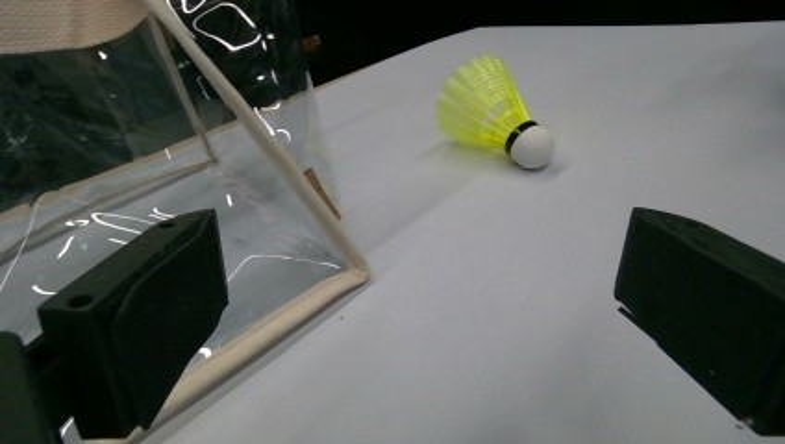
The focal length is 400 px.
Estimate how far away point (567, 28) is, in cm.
55.3
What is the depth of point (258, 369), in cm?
16.4
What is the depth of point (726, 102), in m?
0.290
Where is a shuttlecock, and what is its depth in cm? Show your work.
Pixel: (484, 117)
Edge pixels: (446, 86), (541, 125)
Size in the image = √((541 − 446)² + (125 − 86)²) = 103 px
Actual size ≈ 6.9 cm
Distance = focal length × actual size / size in the image = 400 × 6.9 / 103 = 26.8 cm
